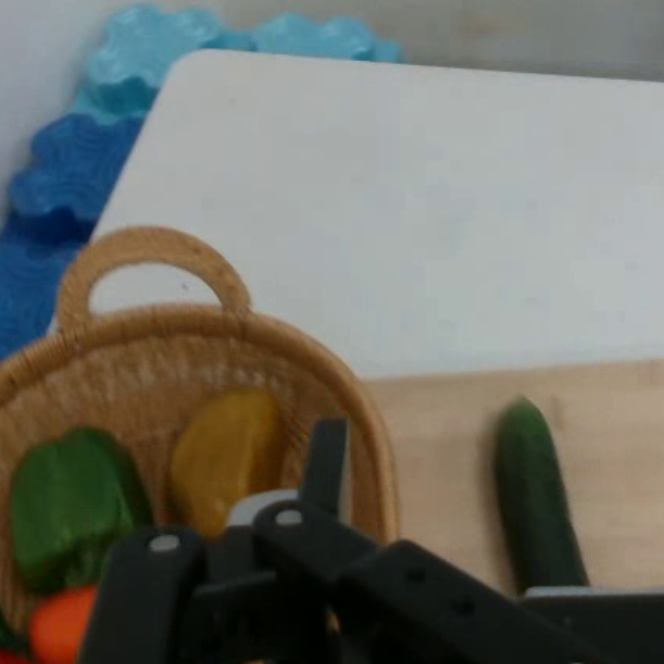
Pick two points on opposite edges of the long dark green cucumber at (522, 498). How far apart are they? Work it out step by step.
Physical size ≈ 3.8 cm
Edge pixels: (497, 505), (564, 489)
Apparent size = √((564 - 497)² + (505 - 489)²) = 69 px
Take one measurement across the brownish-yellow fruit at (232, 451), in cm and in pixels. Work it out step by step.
Physical size ≈ 8.2 cm
Edge pixels: (170, 502), (285, 409)
Apparent size = √((285 - 170)² + (502 - 409)²) = 148 px
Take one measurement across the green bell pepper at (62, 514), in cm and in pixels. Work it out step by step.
Physical size ≈ 7.2 cm
Edge pixels: (13, 537), (141, 480)
Apparent size = √((141 - 13)² + (537 - 480)²) = 140 px
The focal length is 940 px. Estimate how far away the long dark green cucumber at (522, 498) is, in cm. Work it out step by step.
Depth = focal length · physical size / apparent size = 940 · 3.8 / 69 = 51.8 cm
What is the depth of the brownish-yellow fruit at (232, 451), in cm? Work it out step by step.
Depth = focal length · physical size / apparent size = 940 · 8.2 / 148 = 52.1 cm
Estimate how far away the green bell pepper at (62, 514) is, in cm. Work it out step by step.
Depth = focal length · physical size / apparent size = 940 · 7.2 / 140 = 48.3 cm
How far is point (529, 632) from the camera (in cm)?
10.2
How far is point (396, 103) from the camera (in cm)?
75.3
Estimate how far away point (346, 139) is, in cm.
73.5
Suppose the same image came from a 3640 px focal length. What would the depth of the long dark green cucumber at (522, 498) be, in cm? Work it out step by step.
Depth = focal length · physical size / apparent size = 3640 · 3.8 / 69 = 200.5 cm
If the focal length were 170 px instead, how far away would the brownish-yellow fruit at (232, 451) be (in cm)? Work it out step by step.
Depth = focal length · physical size / apparent size = 170 · 8.2 / 148 = 9.4 cm
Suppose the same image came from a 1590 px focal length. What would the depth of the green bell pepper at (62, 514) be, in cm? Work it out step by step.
Depth = focal length · physical size / apparent size = 1590 · 7.2 / 140 = 81.8 cm
